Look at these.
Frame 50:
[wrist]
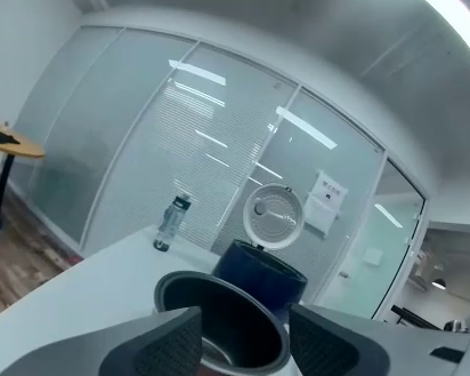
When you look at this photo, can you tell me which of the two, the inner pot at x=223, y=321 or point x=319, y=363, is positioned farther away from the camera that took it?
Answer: The inner pot at x=223, y=321.
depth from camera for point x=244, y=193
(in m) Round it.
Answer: Approximately 1.38 m.
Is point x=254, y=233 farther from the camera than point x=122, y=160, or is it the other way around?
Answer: Point x=122, y=160.
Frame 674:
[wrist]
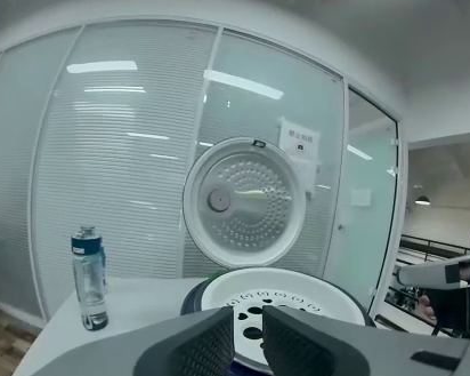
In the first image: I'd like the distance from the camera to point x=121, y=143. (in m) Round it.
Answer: Approximately 1.41 m.
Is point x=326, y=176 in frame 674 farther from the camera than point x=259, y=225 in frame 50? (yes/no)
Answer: Yes.
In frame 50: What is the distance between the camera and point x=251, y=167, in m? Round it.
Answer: Approximately 1.41 m.
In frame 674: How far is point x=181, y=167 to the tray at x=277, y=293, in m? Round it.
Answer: Approximately 0.88 m.
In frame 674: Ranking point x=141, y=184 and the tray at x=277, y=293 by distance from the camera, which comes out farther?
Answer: Point x=141, y=184.
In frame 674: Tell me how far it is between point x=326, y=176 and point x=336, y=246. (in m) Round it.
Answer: Approximately 0.63 m.
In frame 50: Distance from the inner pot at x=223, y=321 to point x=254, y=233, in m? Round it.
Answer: Approximately 0.38 m.
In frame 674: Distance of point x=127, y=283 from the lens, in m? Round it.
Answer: Approximately 0.56 m.
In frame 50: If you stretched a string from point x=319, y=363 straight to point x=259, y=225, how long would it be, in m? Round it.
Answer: Approximately 0.61 m.
